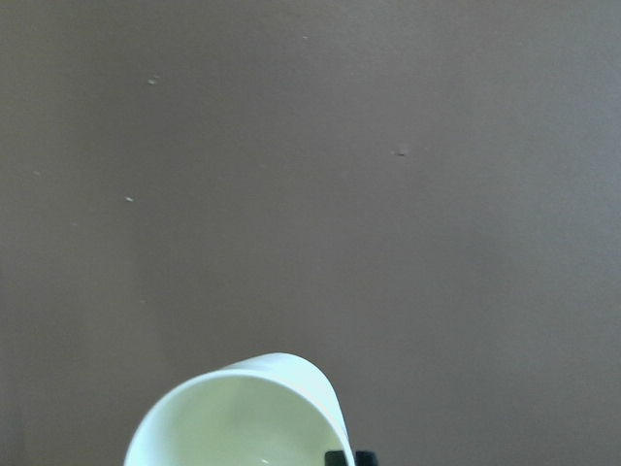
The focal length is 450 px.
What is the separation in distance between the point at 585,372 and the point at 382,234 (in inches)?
5.28

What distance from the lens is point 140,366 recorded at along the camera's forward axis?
26.7 cm

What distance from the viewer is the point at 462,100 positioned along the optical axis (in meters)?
0.261

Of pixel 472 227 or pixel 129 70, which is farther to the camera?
pixel 129 70

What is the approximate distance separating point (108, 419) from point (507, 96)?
30.2cm

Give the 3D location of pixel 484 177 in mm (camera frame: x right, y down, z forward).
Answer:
(99, -31, 258)

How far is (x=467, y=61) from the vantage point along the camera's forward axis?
0.263 meters

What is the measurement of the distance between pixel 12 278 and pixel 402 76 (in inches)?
10.56

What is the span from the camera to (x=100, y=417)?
0.877 feet

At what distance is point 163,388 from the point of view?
0.266 meters

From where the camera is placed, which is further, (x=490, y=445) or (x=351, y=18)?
(x=351, y=18)

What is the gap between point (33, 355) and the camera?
0.895 feet

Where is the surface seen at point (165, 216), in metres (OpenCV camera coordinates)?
(-0.089, -0.009, 0.272)

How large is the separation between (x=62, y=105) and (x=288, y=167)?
0.150 m

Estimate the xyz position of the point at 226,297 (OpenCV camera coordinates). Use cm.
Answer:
(-5.0, 3.9, 26.6)

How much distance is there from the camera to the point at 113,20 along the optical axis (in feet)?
0.928

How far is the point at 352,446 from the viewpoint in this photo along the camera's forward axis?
253 millimetres

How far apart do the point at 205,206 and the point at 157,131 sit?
0.183 ft

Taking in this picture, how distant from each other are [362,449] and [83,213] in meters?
0.217

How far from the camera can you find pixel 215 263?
268 mm

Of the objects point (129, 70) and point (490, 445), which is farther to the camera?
point (129, 70)
